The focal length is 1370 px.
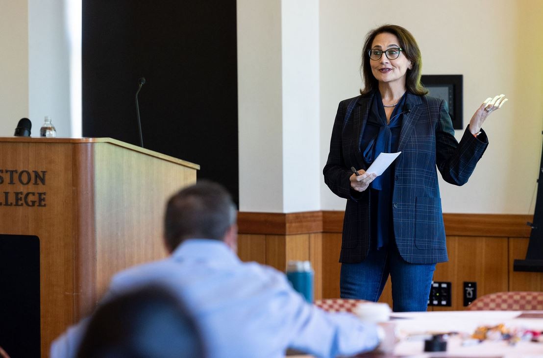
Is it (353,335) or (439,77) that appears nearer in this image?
(353,335)

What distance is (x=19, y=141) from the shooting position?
20.7 feet

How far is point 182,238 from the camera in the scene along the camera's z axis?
8.77 ft

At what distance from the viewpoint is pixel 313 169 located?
10047 mm

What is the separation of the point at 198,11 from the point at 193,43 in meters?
0.25

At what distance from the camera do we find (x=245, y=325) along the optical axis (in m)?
2.39

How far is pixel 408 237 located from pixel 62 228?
157 cm

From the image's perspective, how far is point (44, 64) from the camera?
37.7 feet

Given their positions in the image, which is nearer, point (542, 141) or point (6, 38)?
point (542, 141)

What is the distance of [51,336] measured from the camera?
20.4 ft

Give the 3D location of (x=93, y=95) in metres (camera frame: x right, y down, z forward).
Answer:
(-1.49, -0.70, 11.46)

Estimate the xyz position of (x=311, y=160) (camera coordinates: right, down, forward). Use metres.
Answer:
(0.29, -0.14, 9.99)

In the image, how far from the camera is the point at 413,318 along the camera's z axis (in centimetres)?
407

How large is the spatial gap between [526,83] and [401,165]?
3404mm

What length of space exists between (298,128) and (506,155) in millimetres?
1512

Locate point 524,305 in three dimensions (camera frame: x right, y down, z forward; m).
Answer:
(0.90, 0.45, 4.88)

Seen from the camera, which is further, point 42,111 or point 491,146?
point 42,111

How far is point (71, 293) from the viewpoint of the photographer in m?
6.16

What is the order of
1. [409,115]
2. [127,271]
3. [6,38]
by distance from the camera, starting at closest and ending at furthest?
[127,271]
[409,115]
[6,38]

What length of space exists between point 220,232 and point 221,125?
7782 millimetres

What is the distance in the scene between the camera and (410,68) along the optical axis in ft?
20.6

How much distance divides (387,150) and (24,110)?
18.4ft

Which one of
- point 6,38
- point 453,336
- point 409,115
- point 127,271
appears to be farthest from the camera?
point 6,38
